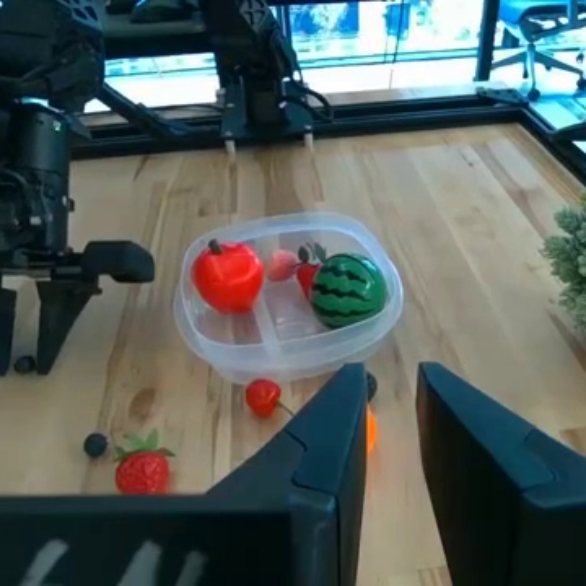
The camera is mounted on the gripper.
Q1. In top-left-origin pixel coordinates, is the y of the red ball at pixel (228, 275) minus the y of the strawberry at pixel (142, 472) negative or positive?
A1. negative

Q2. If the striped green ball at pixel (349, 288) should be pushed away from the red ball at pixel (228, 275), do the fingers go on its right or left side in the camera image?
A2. left

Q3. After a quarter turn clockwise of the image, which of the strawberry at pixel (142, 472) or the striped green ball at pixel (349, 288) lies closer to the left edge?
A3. the strawberry

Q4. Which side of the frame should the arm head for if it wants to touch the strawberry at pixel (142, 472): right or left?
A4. left

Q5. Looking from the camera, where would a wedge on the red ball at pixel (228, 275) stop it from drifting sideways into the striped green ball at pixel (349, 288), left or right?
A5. right

